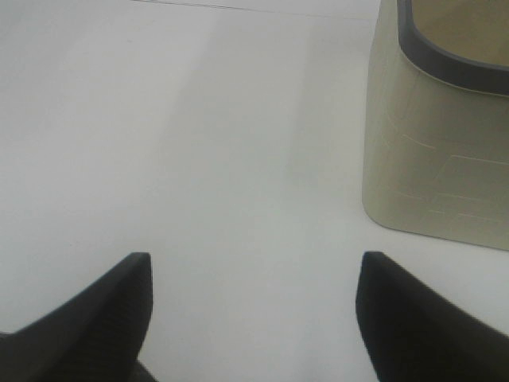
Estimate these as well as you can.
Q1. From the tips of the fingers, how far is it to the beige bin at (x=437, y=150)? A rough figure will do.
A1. Roughly 24 cm

